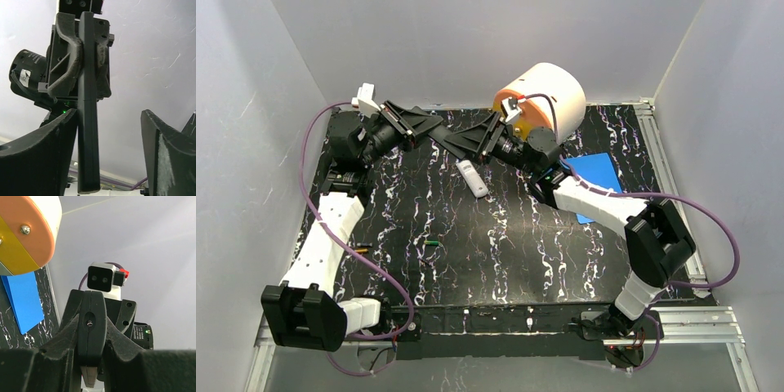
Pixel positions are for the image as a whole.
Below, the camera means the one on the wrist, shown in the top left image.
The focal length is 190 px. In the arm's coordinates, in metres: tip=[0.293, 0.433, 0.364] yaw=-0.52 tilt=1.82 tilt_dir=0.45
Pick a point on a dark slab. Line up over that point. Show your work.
Dark slab: pixel (87, 151)
Going straight down, the gripper lands at: (108, 113)
Error right in the picture ≈ -0.016 m
Error up in the picture ≈ -0.034 m
Picture right, in the arm's axes = (cos(yaw), sin(yaw)) = (cos(-0.52), sin(-0.52)) = (0.868, -0.497)
Picture up, in the arm's axes = (-sin(yaw), cos(yaw)) = (0.497, 0.868)
Move = error right × picture right + error up × picture up = -0.016 × (0.868, -0.497) + (-0.034) × (0.497, 0.868) = (-0.031, -0.022) m
Target = tip + move = (0.293, 0.433) + (-0.031, -0.022) = (0.262, 0.411) m
Distance to move = √((-0.031)² + (-0.022)²) = 0.038 m
Lined up before moving (within 0.02 m)? 0.038 ≥ 0.02, so no
